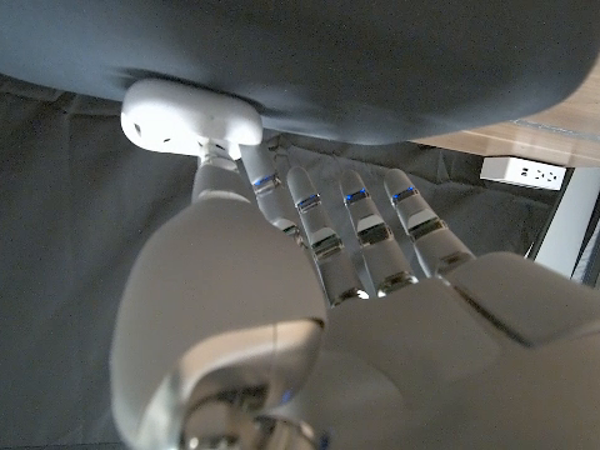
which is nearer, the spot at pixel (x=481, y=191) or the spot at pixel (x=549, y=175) The spot at pixel (x=549, y=175).
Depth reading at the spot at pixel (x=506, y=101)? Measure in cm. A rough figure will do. 8 centimeters.
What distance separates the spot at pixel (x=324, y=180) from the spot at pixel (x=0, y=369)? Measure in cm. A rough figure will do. 79 centimeters.
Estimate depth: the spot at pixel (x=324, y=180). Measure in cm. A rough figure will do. 62 centimeters.
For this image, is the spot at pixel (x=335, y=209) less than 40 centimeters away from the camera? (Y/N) N.
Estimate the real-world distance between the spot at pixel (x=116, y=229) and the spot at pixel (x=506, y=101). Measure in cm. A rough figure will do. 62 centimeters.
